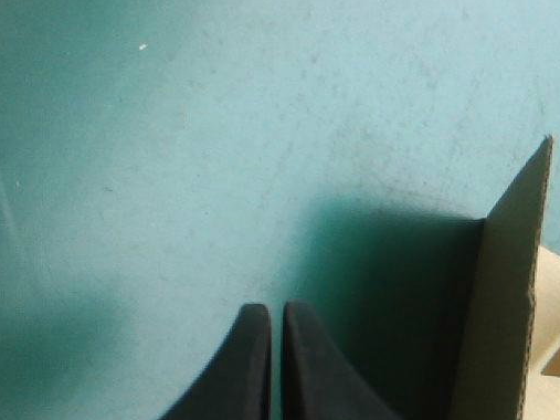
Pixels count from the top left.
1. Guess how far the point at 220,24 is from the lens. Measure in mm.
~243mm
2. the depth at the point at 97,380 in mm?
~197mm
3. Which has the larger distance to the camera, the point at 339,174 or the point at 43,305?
The point at 339,174
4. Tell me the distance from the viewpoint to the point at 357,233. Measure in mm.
~264mm
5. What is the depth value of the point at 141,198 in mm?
~214mm
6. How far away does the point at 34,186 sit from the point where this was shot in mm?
~196mm
